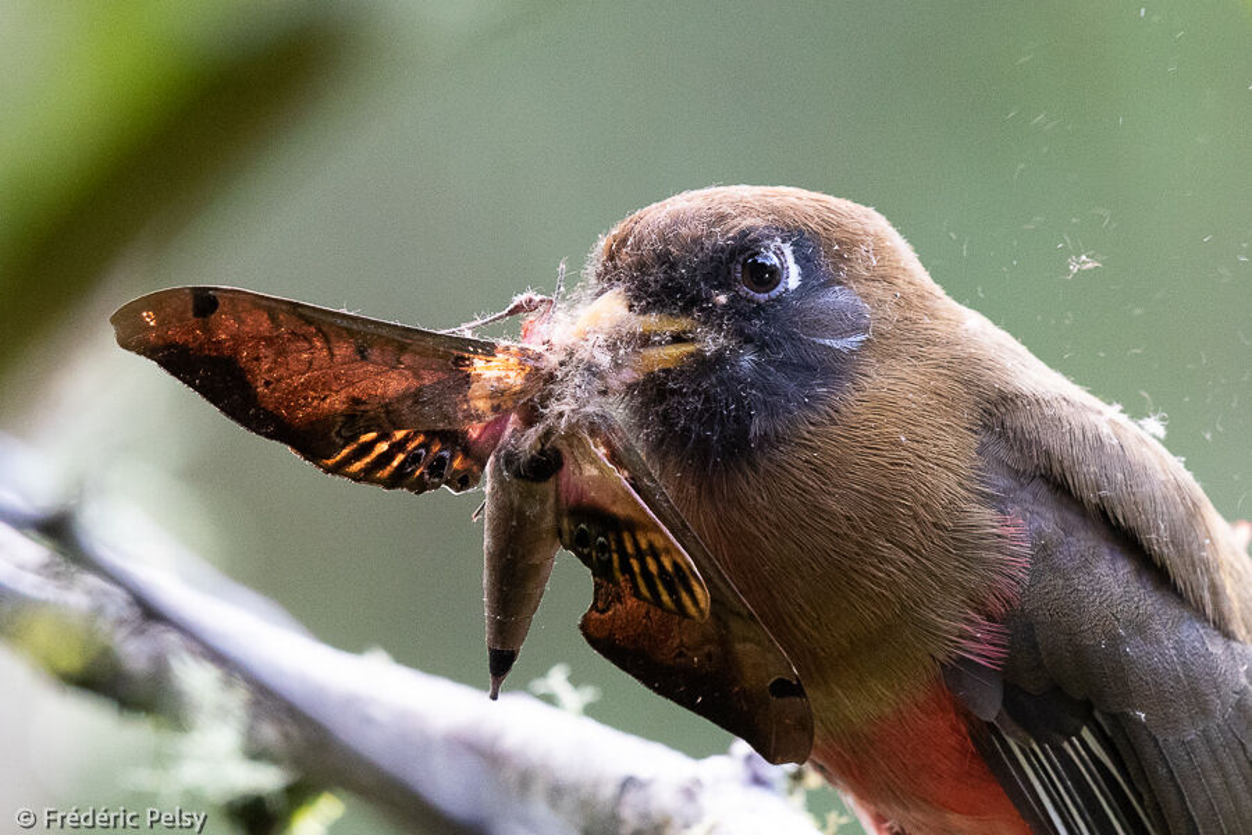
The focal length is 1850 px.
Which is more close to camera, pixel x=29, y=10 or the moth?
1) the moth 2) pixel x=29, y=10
1)

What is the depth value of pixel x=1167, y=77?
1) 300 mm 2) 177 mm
1)

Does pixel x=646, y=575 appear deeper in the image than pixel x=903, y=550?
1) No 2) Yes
1)

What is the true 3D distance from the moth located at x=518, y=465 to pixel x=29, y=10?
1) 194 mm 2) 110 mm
2)

